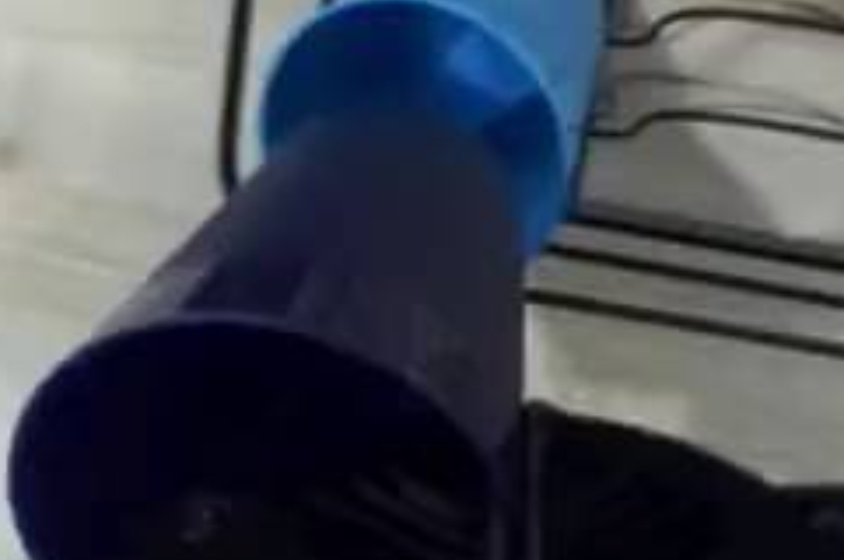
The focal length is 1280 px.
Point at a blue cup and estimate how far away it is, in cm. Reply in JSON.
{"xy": [407, 36], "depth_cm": 33.2}
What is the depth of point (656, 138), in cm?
39.7
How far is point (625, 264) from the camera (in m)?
0.41
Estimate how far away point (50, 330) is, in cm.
44.3
